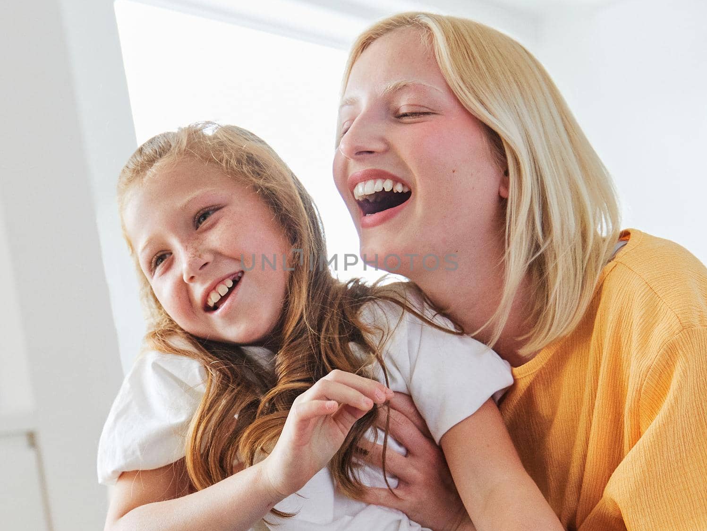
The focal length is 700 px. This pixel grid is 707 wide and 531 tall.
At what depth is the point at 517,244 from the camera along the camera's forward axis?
94cm

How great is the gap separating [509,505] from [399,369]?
207 mm

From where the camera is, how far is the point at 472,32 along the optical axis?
3.27 ft

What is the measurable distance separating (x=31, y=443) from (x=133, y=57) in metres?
0.85

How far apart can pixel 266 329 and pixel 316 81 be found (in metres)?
1.21

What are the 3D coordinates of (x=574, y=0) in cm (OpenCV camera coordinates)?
(77, -93, 246)

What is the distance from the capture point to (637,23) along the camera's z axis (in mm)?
2426

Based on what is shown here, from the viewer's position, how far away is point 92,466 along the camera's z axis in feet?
4.45

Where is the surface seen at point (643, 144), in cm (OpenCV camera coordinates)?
(102, -42, 248)

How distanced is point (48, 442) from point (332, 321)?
2.33 feet

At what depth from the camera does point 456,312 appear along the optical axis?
0.99 meters

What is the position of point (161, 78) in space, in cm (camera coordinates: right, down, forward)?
(-45, -43, 163)

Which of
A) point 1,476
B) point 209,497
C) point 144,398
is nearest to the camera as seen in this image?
point 209,497

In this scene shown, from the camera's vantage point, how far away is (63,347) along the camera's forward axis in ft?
4.33

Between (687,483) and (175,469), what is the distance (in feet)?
1.87

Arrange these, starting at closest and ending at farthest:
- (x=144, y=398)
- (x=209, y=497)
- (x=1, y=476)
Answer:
1. (x=209, y=497)
2. (x=144, y=398)
3. (x=1, y=476)

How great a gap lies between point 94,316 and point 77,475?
11.9 inches

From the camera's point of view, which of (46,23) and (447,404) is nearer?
(447,404)

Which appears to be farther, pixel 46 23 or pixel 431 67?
pixel 46 23

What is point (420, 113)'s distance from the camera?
951 millimetres

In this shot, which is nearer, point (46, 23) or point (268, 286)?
point (268, 286)

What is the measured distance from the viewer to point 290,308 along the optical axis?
0.92 metres

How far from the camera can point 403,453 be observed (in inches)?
35.4
